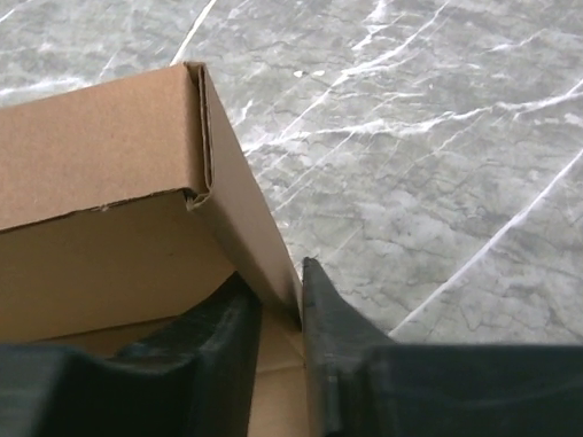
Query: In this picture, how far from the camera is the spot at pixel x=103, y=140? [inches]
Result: It's roughly 3.2 inches from the lens.
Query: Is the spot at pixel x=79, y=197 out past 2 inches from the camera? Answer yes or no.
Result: Yes.
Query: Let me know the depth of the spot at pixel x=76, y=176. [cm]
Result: Looks like 8.0 centimetres.
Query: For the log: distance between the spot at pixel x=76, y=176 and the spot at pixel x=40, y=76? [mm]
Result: ~221 millimetres
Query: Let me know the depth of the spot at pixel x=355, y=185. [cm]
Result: It's about 20.9 centimetres away.
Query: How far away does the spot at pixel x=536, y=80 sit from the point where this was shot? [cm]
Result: Looks like 21.1 centimetres.
